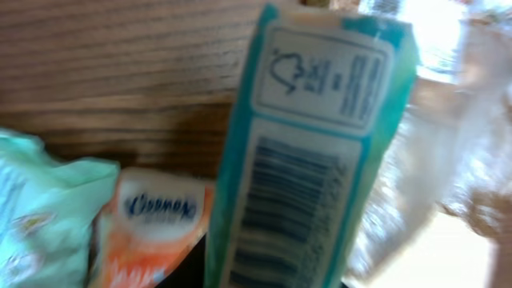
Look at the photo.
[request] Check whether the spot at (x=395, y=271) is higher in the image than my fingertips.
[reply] No.
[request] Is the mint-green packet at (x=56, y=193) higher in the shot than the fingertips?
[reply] Yes.
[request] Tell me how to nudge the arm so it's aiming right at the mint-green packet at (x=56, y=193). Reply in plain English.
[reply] I'd say 7 cm left and 2 cm up.
